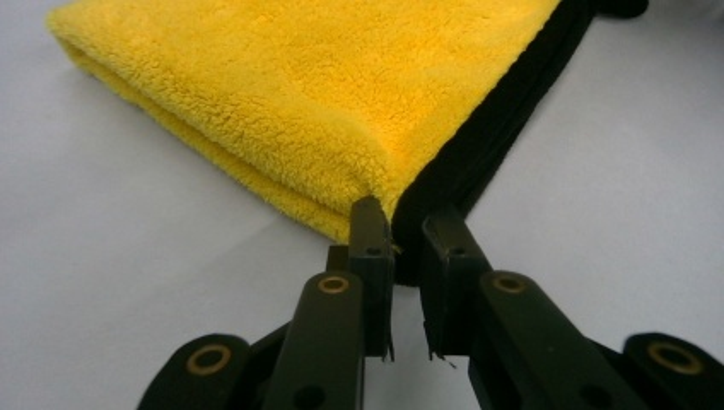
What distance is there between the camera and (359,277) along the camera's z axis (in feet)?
0.230

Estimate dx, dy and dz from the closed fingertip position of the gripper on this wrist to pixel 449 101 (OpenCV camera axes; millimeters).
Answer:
(18, -40, 4)

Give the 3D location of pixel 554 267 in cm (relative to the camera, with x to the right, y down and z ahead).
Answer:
(6.7, 2.2, 12.9)

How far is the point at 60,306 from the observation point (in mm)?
101

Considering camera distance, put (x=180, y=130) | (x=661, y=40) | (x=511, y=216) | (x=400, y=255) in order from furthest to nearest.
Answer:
(x=661, y=40), (x=511, y=216), (x=180, y=130), (x=400, y=255)

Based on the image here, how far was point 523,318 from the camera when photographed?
0.060m

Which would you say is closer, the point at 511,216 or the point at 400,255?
the point at 400,255

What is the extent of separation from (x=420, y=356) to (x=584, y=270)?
6.8 centimetres

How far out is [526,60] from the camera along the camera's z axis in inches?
5.77

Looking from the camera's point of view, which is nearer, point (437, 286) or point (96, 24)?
point (437, 286)

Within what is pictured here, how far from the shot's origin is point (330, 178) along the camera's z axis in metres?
0.093

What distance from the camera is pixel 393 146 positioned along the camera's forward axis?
10.2 cm

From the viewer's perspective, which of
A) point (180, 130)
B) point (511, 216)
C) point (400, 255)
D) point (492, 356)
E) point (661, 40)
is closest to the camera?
point (492, 356)

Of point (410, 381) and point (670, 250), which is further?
point (670, 250)

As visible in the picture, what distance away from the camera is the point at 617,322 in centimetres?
12.5

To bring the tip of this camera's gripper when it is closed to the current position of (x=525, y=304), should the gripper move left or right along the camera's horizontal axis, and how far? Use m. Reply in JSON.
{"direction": "right", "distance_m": 0.018}

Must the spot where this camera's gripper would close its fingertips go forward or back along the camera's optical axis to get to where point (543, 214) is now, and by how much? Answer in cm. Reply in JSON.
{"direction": "forward", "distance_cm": 2.4}

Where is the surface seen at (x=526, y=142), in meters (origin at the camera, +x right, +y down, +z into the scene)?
(0.067, -0.026, 0.151)

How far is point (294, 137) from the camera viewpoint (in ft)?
0.304

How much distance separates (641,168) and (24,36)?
9.67 inches

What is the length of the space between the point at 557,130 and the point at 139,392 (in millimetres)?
173

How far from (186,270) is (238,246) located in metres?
0.016

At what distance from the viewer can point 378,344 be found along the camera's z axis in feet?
0.248

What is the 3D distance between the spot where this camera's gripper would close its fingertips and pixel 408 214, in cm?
2.3

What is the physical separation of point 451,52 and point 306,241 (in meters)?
0.087

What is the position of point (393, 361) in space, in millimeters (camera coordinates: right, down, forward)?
(9, 46, 109)

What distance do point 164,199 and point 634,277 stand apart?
164 millimetres
